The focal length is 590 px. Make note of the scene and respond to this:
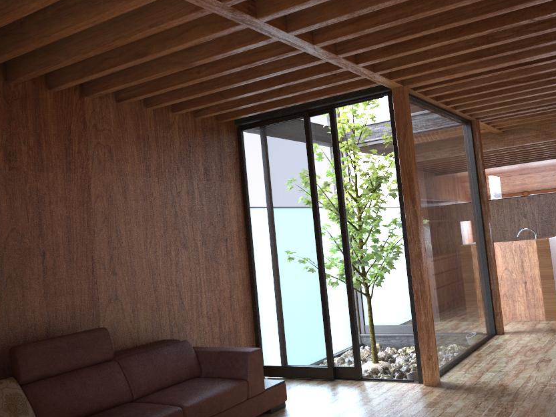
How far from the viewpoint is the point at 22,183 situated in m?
3.63

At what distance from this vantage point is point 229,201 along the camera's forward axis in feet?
17.3

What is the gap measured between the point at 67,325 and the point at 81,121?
1.34 metres

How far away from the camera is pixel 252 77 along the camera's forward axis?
3.99 meters

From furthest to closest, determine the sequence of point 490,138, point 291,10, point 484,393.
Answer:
point 490,138 → point 484,393 → point 291,10

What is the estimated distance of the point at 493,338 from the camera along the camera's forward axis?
597 centimetres

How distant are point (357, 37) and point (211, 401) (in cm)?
238

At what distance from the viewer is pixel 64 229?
12.6 ft

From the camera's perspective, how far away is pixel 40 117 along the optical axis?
3785mm

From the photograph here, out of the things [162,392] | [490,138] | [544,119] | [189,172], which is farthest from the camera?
[490,138]

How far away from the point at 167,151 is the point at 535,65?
286 cm

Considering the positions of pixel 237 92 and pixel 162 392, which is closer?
pixel 162 392

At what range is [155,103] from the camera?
4.50 meters

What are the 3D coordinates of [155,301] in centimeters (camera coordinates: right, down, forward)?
(-90, 69, 442)

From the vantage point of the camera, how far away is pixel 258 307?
535 cm

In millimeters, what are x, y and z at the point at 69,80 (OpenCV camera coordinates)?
(-1296, -800, 3737)

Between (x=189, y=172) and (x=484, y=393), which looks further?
(x=189, y=172)

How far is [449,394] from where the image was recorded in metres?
4.15

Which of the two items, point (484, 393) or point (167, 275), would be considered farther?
point (167, 275)

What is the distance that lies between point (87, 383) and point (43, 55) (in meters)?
1.90

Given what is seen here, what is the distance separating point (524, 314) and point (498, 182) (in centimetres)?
316

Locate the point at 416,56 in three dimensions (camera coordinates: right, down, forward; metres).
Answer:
(0.93, -1.02, 3.93)

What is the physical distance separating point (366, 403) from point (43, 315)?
2.21m
